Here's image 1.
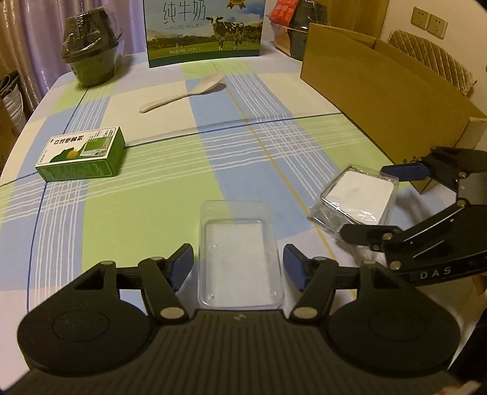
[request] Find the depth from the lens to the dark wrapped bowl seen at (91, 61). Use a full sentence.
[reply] In this image, the depth of the dark wrapped bowl seen at (91, 61) is roughly 12.5 inches.
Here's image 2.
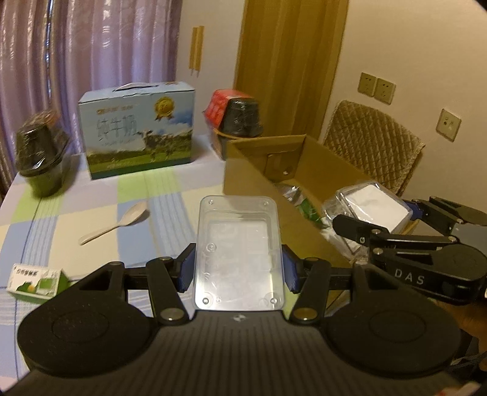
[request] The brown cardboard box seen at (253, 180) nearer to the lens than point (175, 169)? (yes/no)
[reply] yes
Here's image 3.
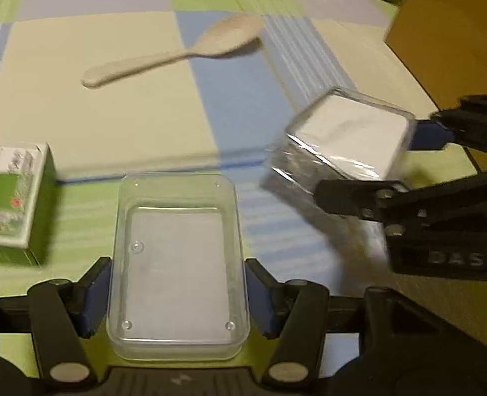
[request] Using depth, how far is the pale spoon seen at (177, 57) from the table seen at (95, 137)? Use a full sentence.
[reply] From the pale spoon seen at (177, 57) to the table seen at (95, 137) it is 3.8 inches.
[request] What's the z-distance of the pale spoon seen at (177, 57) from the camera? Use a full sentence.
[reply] The pale spoon seen at (177, 57) has a depth from the camera of 10.4 inches.
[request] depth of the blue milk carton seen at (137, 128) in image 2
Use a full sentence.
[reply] The image puts the blue milk carton seen at (137, 128) in image 2 at a depth of 18.4 inches.
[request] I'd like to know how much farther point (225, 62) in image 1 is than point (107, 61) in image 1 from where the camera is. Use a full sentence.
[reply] The distance from the camera to point (225, 62) in image 1 exceeds that to point (107, 61) in image 1 by 4.1 inches.
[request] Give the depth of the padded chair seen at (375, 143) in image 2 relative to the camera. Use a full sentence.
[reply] The range from the camera to the padded chair seen at (375, 143) in image 2 is 29.2 inches.
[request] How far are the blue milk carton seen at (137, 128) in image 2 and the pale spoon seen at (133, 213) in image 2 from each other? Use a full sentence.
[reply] Between the blue milk carton seen at (137, 128) in image 2 and the pale spoon seen at (133, 213) in image 2, the distance is 7.9 inches.
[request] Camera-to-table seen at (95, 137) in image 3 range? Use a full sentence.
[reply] The estimated depth of the table seen at (95, 137) in image 3 from the camera is 8.3 inches.
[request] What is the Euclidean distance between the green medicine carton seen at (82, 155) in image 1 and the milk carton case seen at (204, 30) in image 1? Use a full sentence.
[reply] The distance of the green medicine carton seen at (82, 155) in image 1 from the milk carton case seen at (204, 30) in image 1 is about 15.2 inches.
